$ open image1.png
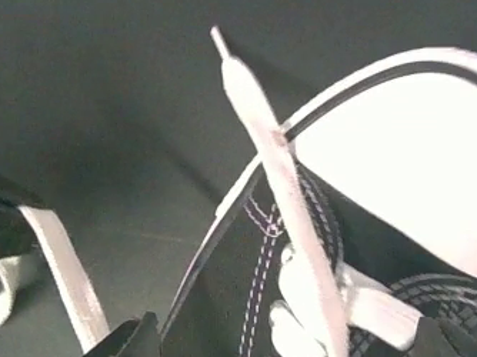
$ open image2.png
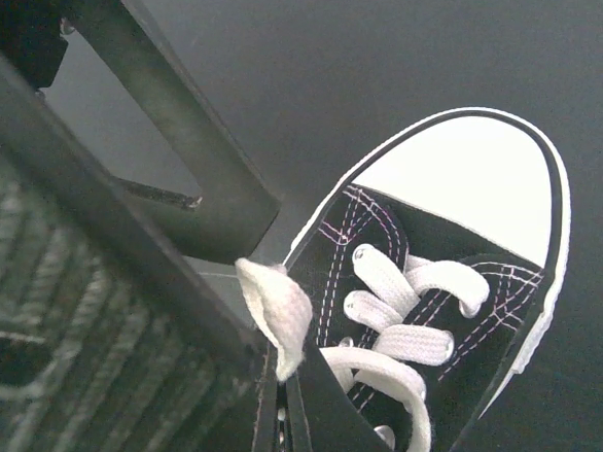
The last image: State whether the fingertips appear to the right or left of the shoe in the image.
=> left
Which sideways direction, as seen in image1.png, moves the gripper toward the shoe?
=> right
